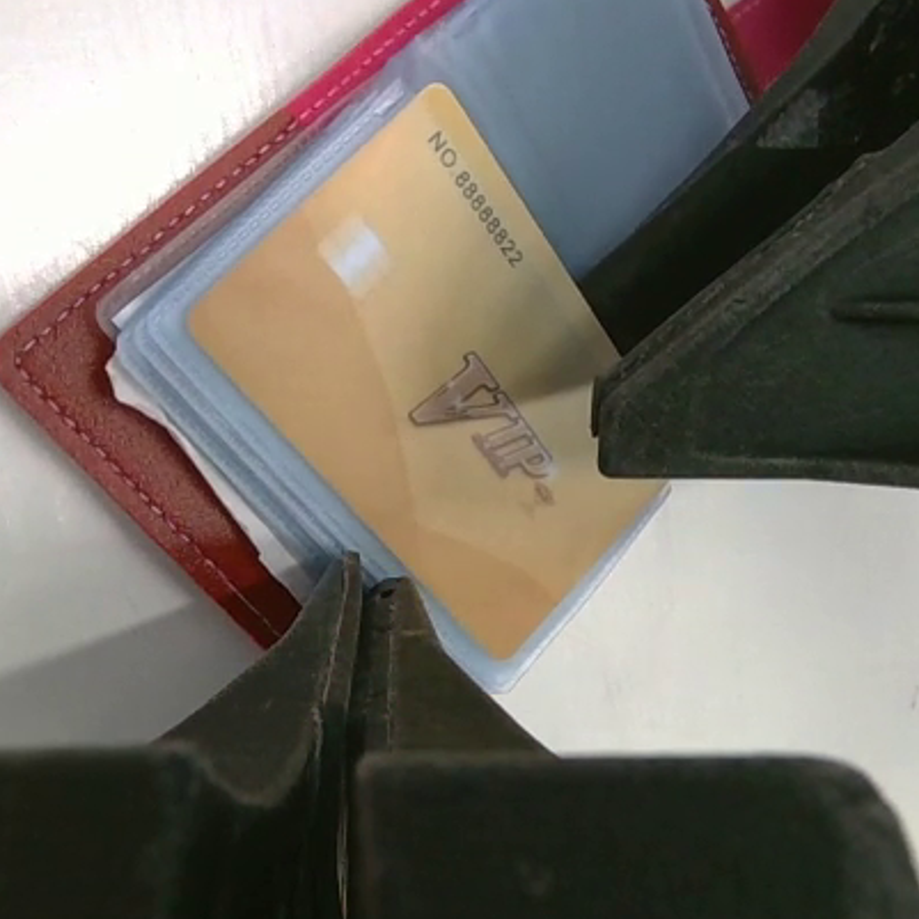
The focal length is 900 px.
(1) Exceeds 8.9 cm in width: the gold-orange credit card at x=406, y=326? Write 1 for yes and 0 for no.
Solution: 0
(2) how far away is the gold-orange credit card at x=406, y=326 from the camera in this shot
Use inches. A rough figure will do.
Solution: Roughly 6 in.
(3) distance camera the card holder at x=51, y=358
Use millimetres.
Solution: About 124 mm.
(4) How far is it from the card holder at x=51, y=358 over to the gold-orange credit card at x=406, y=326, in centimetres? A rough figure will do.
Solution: Around 5 cm, point to point.
